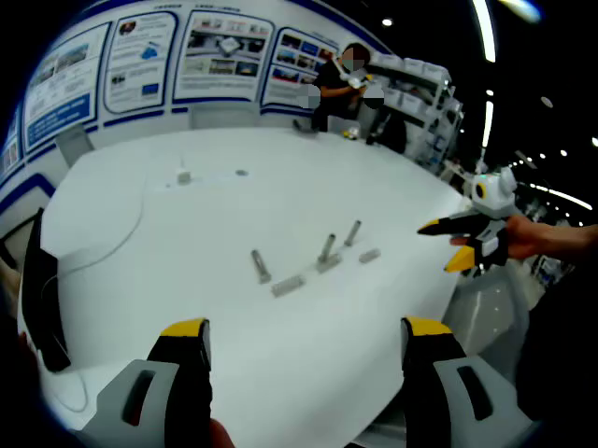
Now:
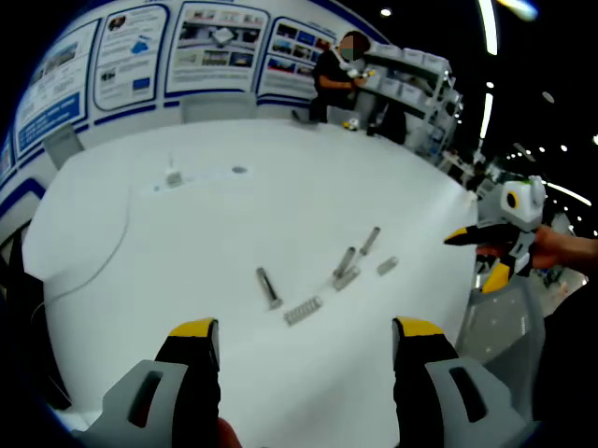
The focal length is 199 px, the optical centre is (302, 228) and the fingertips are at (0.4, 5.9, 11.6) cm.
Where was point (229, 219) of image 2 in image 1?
[230, 213]
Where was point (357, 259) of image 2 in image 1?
[340, 248]
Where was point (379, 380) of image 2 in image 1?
[359, 354]
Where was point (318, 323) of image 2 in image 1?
[301, 297]
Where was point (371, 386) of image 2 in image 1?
[351, 360]
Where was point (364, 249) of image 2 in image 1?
[348, 241]
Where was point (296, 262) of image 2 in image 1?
[285, 248]
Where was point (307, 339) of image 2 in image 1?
[290, 309]
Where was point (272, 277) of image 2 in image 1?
[264, 257]
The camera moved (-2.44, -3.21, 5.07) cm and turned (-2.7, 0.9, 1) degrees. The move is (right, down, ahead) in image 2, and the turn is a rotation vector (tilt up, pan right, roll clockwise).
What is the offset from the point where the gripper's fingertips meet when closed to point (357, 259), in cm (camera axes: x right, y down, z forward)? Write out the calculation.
Same point in image 1: (340, 248)
Lens distortion: small
With the camera's turn undone = (340, 248) rotated by (2.7, -0.9, -1) degrees = (337, 238)
Parallax in y = 238 - 259 = -21 px
Pixels from centre = 238 - 228 = 10 px
Depth = (focal length * move down - pixels from centre * move ahead) / parallax = (199 * (-3.21) - 10 * 5.07) / (-21) = (-638.79 - 50.7) / (-21) = -689.49 / (-21) = 32.8 cm
Right of the camera ~ 9.4 cm
Down from the camera ~ 5.2 cm
From the fingertips = (right, down, depth) - fingertips = (9.4, 5.2, 32.8) - (0.4, 5.9, 11.6) = (9.0, -0.7, 21.2) cm
Between the fingers? no
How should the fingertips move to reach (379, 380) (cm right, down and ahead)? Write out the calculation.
Same point in image 1: (359, 354)
Lens distortion: too large to triangulate
Depth ~ 17.8 cm
Right of the camera ~ 9.5 cm
Down from the camera ~ 18.7 cm
From the fingertips = (right, down, depth) - fingertips = (9.5, 18.7, 17.8) - (0.4, 5.9, 11.6) = (9.1, 12.8, 6.2) cm
Between the fingers? no
